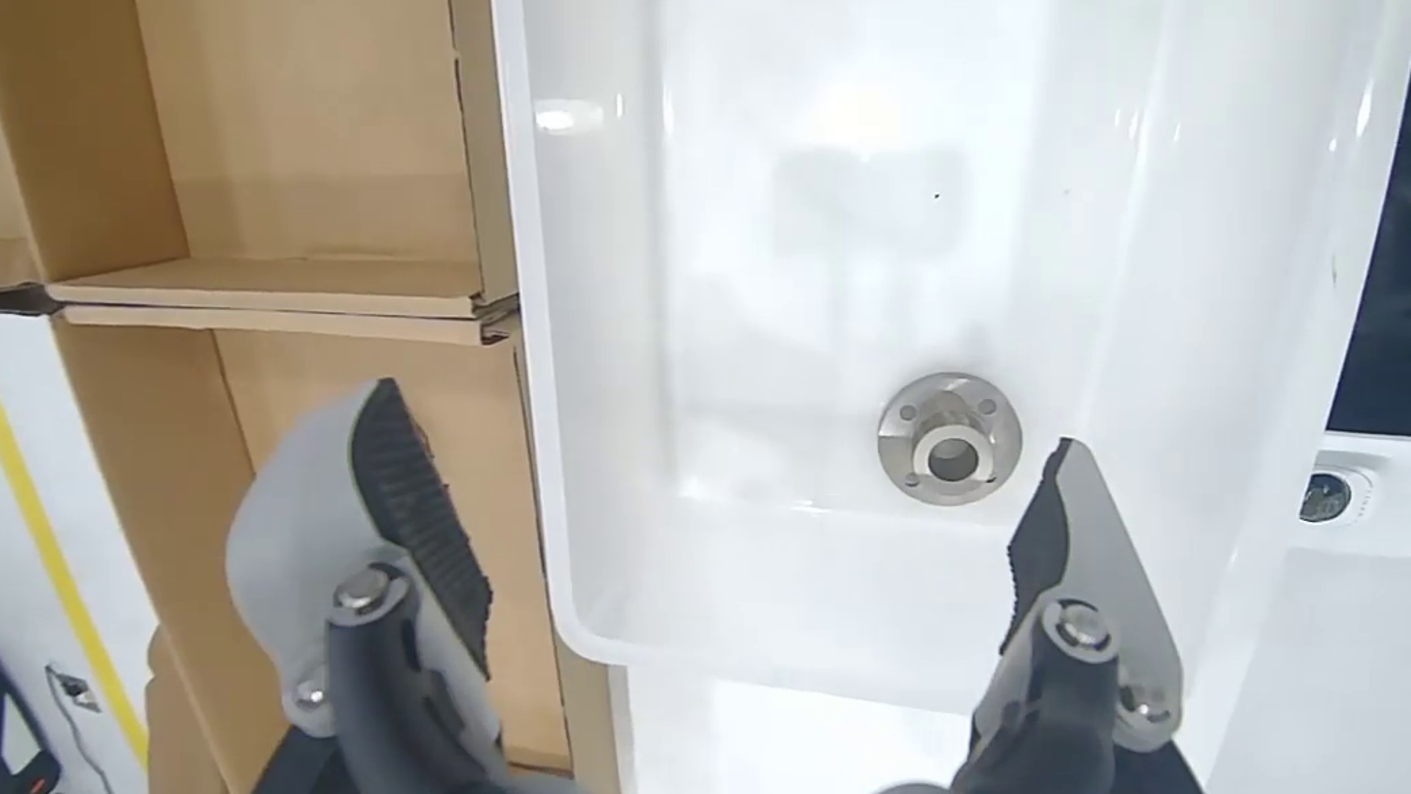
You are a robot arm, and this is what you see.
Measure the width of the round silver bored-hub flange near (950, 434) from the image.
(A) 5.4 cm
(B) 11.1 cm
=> A
